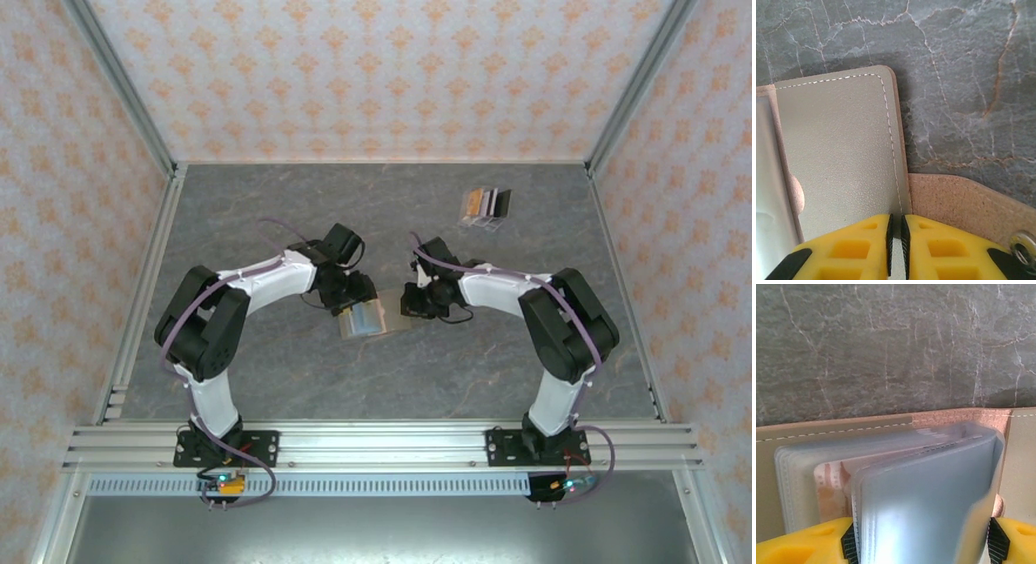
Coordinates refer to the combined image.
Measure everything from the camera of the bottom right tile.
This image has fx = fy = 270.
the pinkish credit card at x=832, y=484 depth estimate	8.7 centimeters.
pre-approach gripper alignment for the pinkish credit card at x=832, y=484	3.0 centimeters left, 1.8 centimeters up.
